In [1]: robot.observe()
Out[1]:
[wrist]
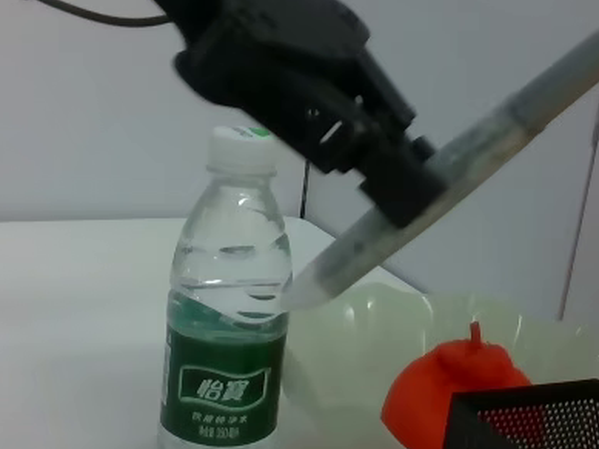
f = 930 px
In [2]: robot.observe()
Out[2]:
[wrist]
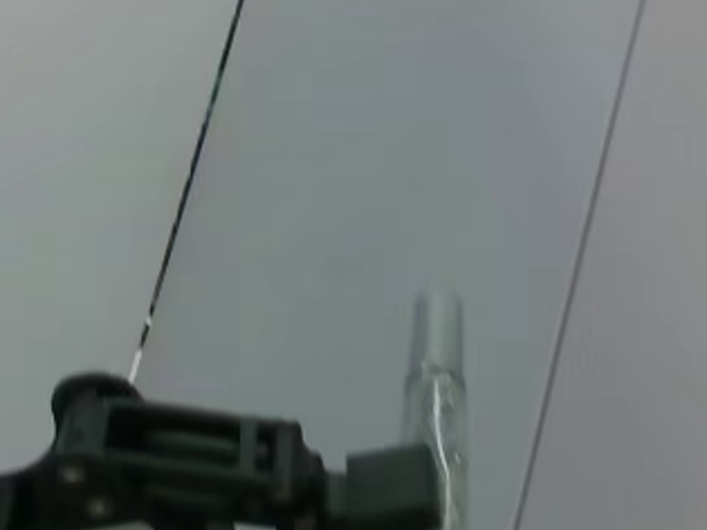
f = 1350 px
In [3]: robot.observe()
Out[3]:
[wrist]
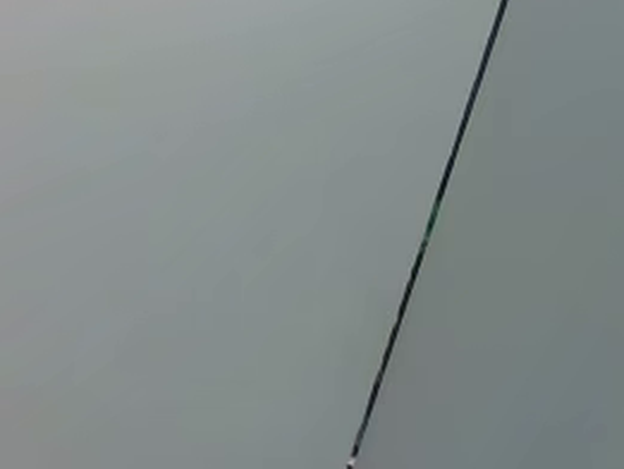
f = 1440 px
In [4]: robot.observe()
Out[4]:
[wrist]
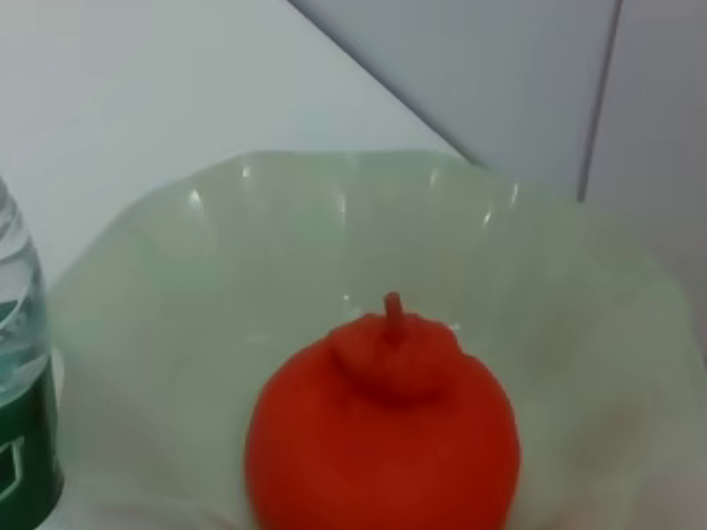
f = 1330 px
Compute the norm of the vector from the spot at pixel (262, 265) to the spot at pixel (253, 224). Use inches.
0.6 inches.

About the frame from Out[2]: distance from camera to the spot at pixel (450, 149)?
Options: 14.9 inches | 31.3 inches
31.3 inches

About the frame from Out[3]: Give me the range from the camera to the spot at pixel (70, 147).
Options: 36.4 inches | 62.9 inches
36.4 inches

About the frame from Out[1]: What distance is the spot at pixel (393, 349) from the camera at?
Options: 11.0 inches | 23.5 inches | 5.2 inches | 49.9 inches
23.5 inches

